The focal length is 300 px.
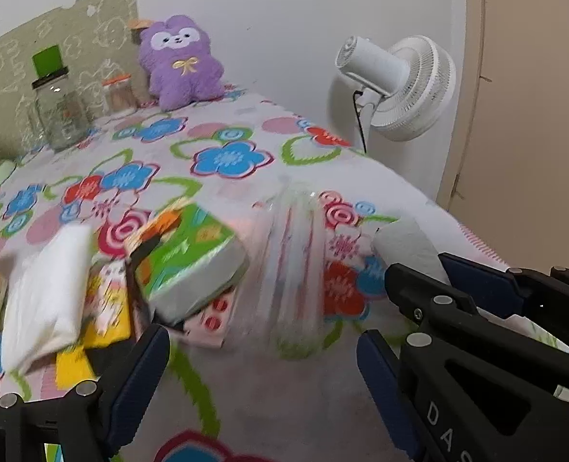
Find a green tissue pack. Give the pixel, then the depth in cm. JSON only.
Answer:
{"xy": [190, 260], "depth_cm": 13.2}

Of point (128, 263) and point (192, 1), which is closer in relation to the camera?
point (128, 263)

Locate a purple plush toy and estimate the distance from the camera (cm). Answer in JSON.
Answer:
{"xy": [181, 63], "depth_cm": 42.9}

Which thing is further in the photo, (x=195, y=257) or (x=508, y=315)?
(x=195, y=257)

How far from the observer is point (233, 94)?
49.0 centimetres

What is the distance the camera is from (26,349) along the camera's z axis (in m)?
0.096

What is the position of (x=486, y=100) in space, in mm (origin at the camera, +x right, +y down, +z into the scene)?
(733, -476, 809)

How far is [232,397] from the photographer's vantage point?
11.7cm

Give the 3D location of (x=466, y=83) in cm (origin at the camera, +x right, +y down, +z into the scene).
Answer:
(68.6, -56.0, 85.7)

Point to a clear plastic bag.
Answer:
(296, 265)

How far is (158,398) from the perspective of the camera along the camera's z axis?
0.115m

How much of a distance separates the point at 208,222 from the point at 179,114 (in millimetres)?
354

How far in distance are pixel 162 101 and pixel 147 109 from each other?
7.1 cm

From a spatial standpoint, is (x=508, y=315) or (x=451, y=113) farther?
(x=451, y=113)

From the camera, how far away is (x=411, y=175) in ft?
3.711

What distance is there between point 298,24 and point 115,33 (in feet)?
1.363

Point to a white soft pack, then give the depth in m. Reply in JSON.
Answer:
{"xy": [46, 294], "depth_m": 0.102}

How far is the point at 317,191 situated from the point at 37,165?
460mm

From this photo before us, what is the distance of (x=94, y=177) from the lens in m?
0.290

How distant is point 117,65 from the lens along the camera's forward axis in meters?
0.469

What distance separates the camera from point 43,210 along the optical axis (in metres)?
0.249
